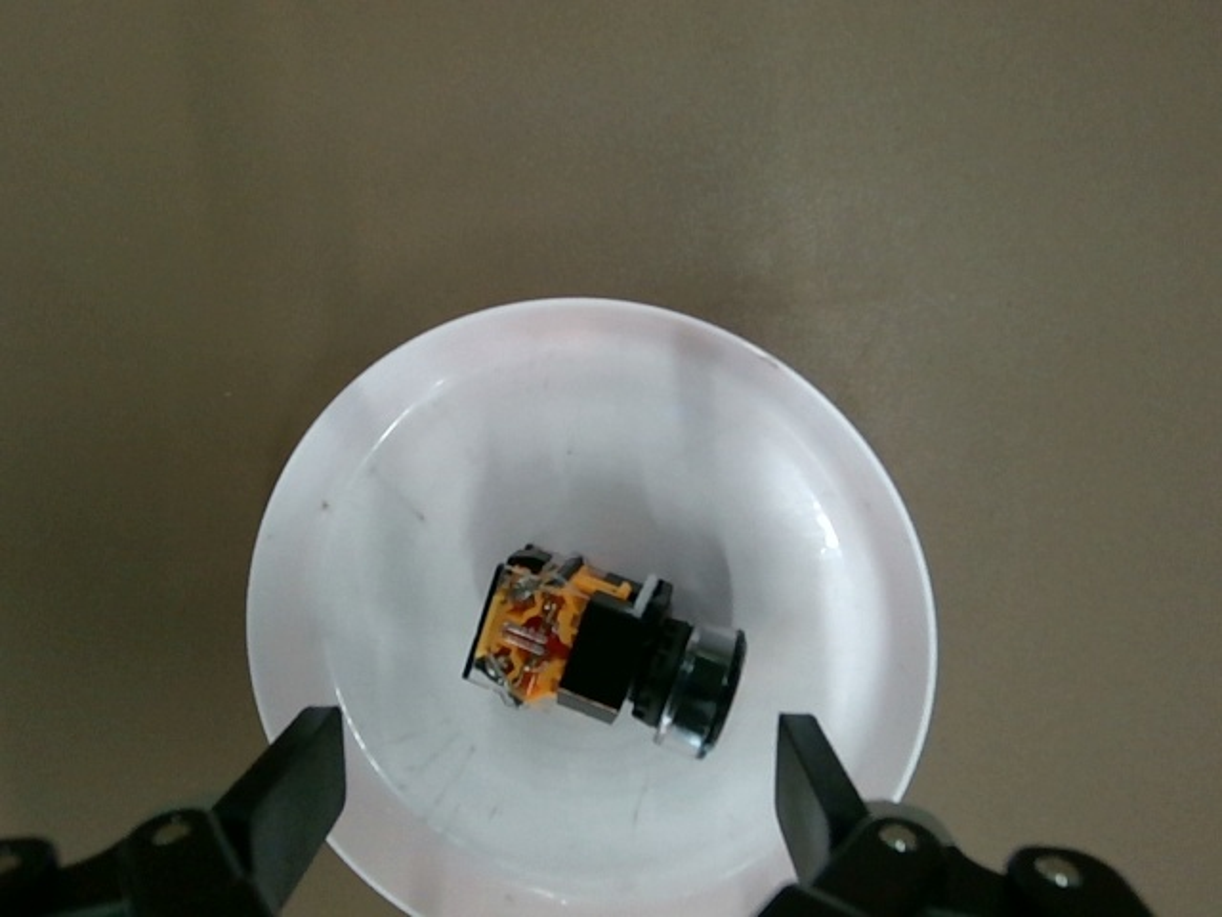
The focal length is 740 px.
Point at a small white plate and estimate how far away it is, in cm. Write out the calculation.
Position in the image: (625, 434)
Endpoints: (249, 607), (932, 607)
Apparent size = 932 - 249 = 683 px
Actual size ≈ 18.3 cm
Distance from the camera = focal length × actual size / apparent size = 740 × 18.3 / 683 = 19.8 cm
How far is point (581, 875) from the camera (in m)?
0.22
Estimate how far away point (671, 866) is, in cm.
21.4
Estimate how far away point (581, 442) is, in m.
0.20
